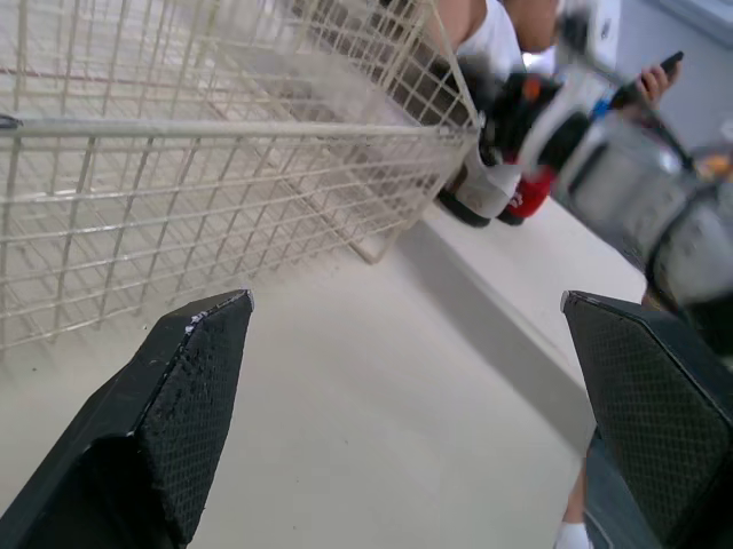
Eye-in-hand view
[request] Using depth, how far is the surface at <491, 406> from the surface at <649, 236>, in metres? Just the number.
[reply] 0.143
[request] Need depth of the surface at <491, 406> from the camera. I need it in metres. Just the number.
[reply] 0.271
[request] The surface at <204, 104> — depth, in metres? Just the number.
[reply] 0.325
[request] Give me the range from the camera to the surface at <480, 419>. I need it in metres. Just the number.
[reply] 0.258
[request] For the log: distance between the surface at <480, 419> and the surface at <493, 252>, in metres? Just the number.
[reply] 0.206
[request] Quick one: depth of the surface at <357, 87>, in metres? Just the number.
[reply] 0.298
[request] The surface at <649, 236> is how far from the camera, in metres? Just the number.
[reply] 0.276
